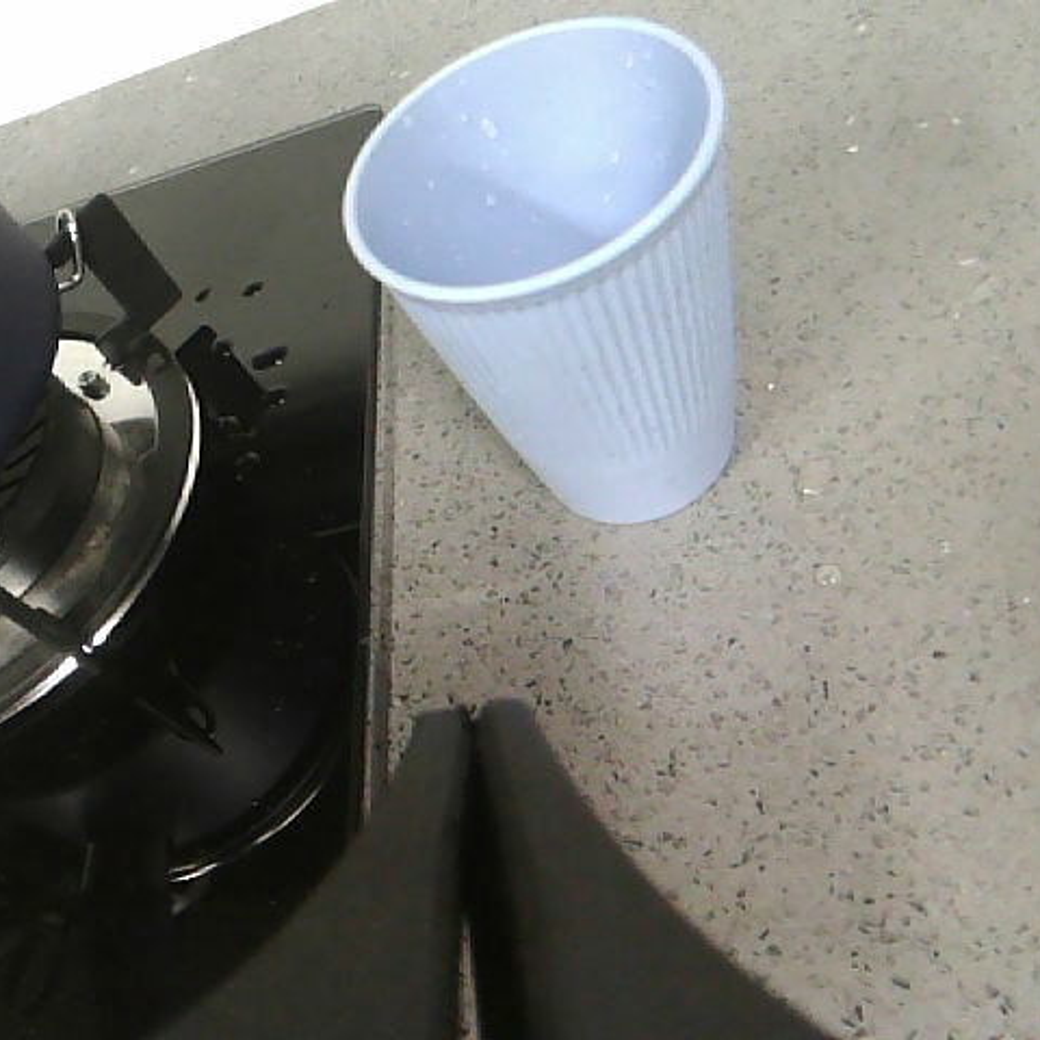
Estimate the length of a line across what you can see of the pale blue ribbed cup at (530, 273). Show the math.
True size: about 7.6 cm
Endpoints: (380, 280), (731, 265)
Size in the image = sqrt((731 - 380)^2 + (280 - 265)^2) = 351 px
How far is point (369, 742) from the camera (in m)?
0.276
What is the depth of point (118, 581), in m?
0.324
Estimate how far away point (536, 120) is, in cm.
26.0
